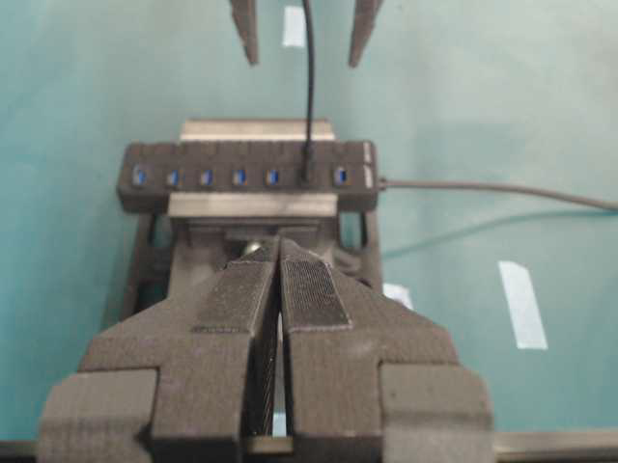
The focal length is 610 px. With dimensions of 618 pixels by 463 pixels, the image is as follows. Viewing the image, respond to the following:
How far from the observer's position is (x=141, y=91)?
1.510ft

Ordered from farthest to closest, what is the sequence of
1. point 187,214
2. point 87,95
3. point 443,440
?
point 87,95
point 187,214
point 443,440

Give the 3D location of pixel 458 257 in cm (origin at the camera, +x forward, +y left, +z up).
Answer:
(37.1, -9.6, -1.7)

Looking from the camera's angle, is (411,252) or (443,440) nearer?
(443,440)

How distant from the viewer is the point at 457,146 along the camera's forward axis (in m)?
0.426

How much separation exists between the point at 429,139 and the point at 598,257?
134 mm

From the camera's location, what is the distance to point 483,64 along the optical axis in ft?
1.573

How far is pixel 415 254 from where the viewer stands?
0.372 metres

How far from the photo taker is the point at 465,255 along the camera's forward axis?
0.372m

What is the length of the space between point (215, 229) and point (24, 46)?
28.1 centimetres

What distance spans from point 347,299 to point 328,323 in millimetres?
10

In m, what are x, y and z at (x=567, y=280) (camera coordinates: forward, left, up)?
(0.361, -0.158, -0.031)

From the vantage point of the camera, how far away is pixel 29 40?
1.628 ft

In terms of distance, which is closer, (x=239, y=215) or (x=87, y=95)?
(x=239, y=215)

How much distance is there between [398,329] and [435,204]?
34.4cm

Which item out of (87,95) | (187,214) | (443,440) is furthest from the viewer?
(87,95)

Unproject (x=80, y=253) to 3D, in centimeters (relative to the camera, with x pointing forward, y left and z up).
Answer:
(37.4, 13.3, -1.5)

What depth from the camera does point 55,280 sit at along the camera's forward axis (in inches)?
14.29

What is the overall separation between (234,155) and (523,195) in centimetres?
19.3

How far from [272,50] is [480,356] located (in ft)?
0.950

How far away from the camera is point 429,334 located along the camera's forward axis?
6.1 centimetres

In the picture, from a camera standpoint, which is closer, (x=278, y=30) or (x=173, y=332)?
(x=173, y=332)

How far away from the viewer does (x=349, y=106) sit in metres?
0.449
